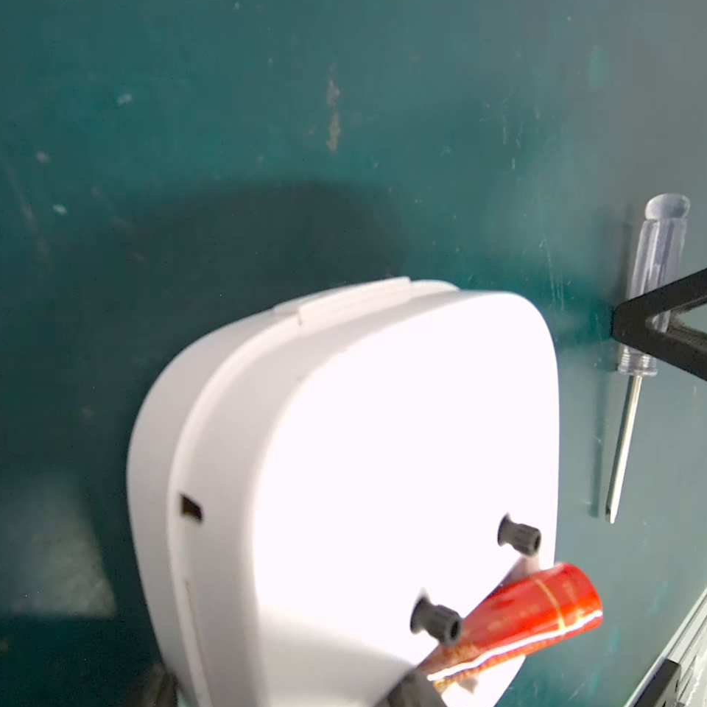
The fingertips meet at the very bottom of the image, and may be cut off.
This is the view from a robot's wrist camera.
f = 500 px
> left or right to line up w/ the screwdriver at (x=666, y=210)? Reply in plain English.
Should be right.
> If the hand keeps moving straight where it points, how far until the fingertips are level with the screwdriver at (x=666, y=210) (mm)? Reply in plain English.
171 mm ahead.
